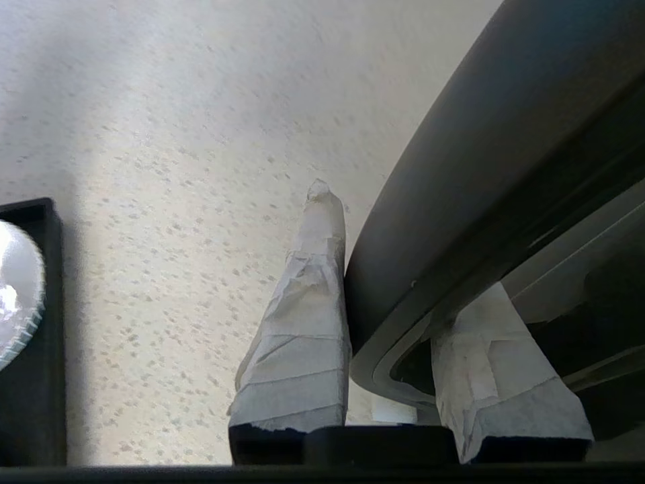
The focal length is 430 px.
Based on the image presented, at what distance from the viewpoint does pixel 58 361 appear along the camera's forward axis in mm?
216

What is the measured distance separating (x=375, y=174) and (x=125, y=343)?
0.183 m

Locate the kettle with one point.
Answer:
(519,154)

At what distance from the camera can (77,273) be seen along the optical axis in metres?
0.245

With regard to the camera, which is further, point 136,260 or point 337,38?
point 337,38

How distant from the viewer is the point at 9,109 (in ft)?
0.992

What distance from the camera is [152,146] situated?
294mm

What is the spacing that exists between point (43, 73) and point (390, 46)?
26.9cm

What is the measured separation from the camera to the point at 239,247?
0.259 m

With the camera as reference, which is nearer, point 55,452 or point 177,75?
point 55,452

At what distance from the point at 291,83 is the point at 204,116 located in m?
0.073

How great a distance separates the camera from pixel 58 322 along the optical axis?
0.227 meters

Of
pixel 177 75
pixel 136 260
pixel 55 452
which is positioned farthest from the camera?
pixel 177 75

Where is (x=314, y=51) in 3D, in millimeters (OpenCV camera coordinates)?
(-6, -157, 356)

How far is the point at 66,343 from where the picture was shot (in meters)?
0.226

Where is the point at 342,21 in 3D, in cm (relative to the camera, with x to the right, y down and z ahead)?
(1.9, -19.6, 38.1)

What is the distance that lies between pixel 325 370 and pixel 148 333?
179 millimetres

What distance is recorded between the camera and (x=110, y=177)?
0.914 feet
